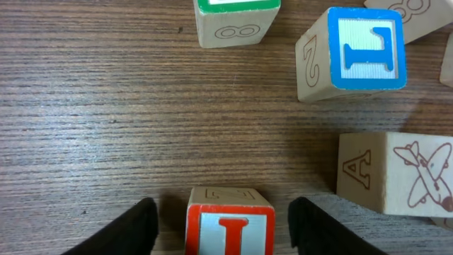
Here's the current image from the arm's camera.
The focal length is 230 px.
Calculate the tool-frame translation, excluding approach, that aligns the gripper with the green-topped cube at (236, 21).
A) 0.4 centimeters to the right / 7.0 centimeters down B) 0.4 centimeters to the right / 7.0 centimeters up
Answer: B
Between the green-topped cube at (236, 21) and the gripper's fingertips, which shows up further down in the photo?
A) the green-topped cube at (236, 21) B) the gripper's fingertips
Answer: B
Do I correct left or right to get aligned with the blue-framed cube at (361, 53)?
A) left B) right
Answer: B
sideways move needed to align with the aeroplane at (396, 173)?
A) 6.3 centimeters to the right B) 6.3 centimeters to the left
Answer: A
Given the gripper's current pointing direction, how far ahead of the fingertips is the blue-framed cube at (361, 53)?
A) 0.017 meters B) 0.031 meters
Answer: A
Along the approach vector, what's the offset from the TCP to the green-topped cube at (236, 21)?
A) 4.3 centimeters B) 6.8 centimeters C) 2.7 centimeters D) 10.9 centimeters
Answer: C
